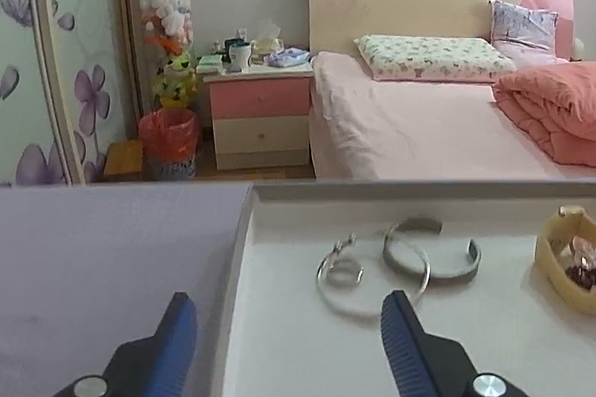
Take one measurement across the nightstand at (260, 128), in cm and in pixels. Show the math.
Physical span ~ 46.8 cm
Edges: (256, 64), (263, 167)
Span in the image = sqrt((263 - 256)**2 + (167 - 64)**2) = 103 px
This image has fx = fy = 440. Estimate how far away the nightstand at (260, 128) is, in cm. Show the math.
Depth = focal length * physical span / span in the image = 440 * 46.8 / 103 = 199.9 cm
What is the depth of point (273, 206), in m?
0.319
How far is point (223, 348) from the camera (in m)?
0.193
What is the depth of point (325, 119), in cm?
154.7
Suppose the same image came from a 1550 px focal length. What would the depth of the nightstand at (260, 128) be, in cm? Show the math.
Depth = focal length * physical span / span in the image = 1550 * 46.8 / 103 = 704.3 cm
